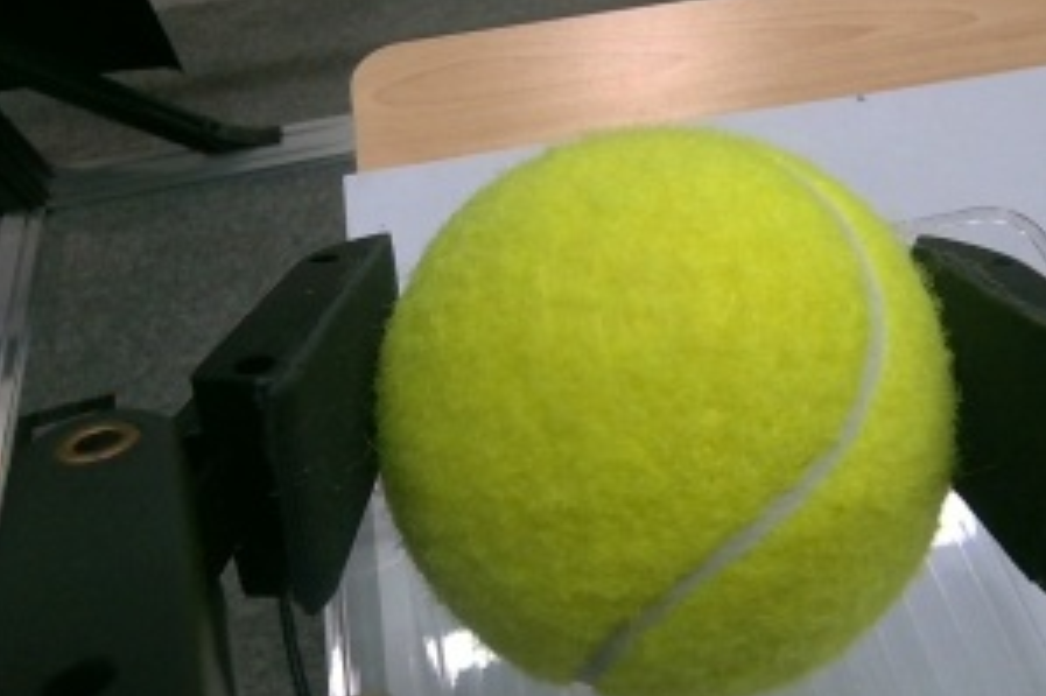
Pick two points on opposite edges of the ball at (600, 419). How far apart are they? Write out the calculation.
True span: about 6.9 cm
Edge pixels: (379, 419), (953, 419)
Apparent span = 953 - 379 = 574 px
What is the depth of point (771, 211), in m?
0.09
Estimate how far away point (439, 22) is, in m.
1.42
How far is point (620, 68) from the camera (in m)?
0.34
